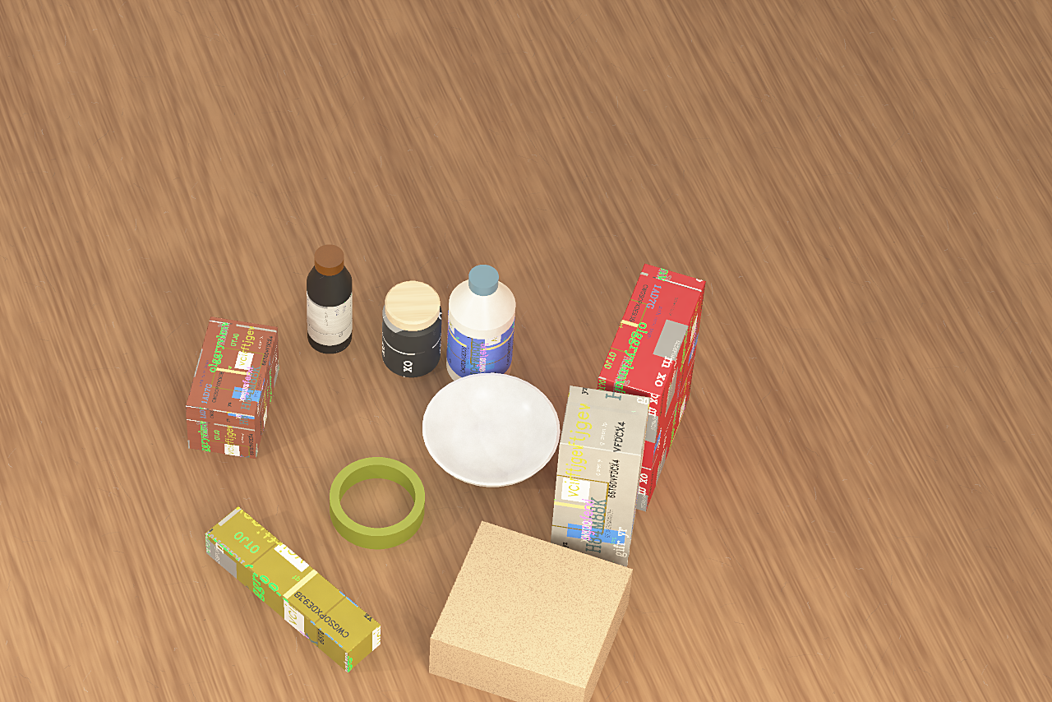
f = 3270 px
how far away is the box at (599, 473) from the camera in this shot
a. 3.11 meters
b. 0.43 meters
c. 0.83 meters
d. 1.60 meters
Answer:
a
Distance from the point at (399, 307) to the box at (599, 473)?
a. 0.59 meters
b. 0.32 meters
Answer:
b
How far back from the lens is the jar at (412, 329)?
a. 5.77 meters
b. 1.89 meters
c. 1.08 meters
d. 3.30 meters
Answer:
d
how far apart the bowl at (491, 429) and the jar at (412, 329)
a. 0.13 meters
b. 0.08 meters
Answer:
a
Guess how far the bottle at (329, 302) is from the lens.
a. 7.25 meters
b. 3.31 meters
Answer:
b
